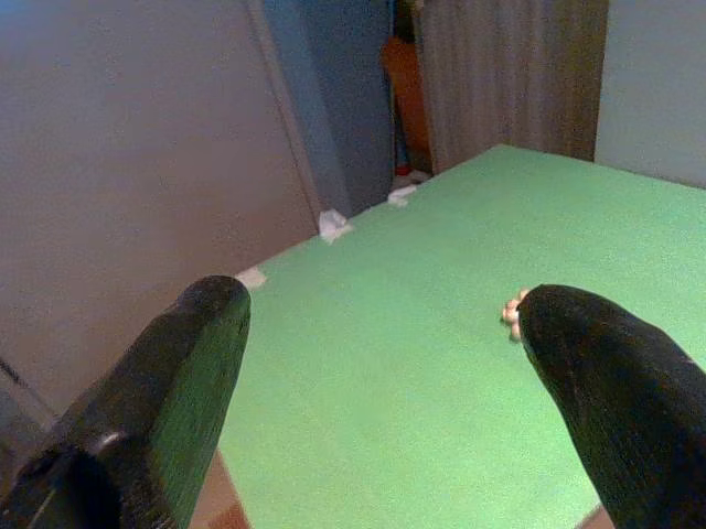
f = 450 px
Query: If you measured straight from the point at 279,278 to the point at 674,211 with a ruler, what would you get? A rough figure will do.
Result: 18 inches
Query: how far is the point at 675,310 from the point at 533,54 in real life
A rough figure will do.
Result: 22 inches
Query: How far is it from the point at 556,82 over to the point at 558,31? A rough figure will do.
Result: 3 inches
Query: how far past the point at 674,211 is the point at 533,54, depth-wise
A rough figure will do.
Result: 11 inches
